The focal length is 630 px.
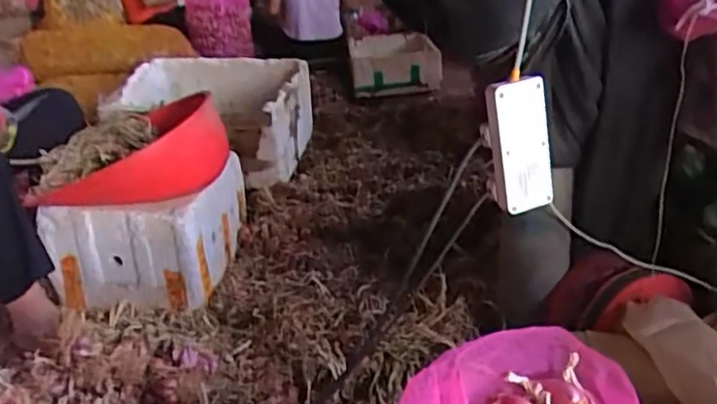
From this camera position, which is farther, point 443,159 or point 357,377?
point 443,159

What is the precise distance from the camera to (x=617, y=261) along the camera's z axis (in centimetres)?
119.0

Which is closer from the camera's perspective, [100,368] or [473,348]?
[473,348]

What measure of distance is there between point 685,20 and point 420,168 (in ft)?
4.69

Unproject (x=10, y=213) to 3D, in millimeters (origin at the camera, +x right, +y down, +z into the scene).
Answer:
(-711, 23, 1284)

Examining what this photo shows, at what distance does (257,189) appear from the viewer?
2.02m

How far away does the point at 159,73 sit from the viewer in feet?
7.35

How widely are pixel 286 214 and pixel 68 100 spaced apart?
696 millimetres

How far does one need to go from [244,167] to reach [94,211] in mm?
662

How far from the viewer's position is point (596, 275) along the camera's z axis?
1.23 metres

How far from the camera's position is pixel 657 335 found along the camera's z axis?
1025mm

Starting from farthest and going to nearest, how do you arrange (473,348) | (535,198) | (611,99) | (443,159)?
(443,159) > (611,99) > (535,198) > (473,348)

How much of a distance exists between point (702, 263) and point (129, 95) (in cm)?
190.1

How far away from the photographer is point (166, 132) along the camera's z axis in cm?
154.8

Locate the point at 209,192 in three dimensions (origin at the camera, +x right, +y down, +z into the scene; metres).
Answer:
(-0.373, -0.023, 1.572)

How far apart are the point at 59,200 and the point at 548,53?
114.6 cm

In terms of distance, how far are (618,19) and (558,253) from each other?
489 mm

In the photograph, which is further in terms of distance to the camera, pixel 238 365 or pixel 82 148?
pixel 82 148

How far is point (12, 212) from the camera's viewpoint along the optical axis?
1286 mm

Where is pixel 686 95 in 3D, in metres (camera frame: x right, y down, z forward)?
(0.535, -0.174, 1.027)

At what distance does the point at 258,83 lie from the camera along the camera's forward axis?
2100 mm

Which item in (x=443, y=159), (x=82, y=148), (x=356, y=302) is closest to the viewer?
(x=356, y=302)

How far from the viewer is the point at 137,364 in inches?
40.18
